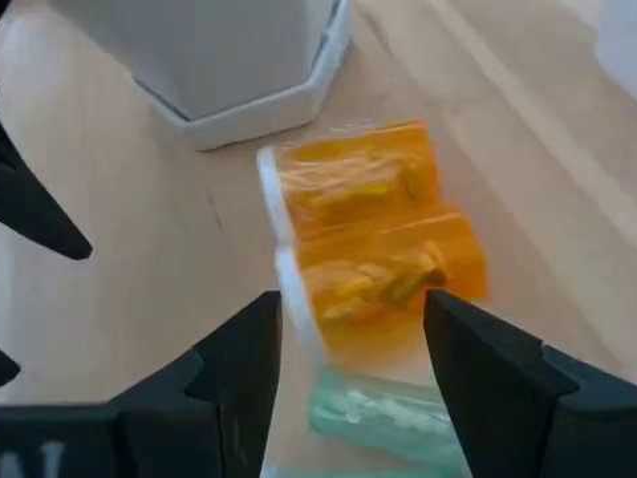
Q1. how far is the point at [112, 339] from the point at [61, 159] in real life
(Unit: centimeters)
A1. I'd say 13.1 cm.

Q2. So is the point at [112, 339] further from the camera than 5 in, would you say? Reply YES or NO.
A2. YES

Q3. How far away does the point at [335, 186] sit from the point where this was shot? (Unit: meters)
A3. 0.161 m or so.

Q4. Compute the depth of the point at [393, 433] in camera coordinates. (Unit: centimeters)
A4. Around 14.8 cm.

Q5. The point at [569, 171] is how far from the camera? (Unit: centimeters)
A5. 18.2 cm.

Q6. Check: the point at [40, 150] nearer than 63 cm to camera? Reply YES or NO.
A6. YES

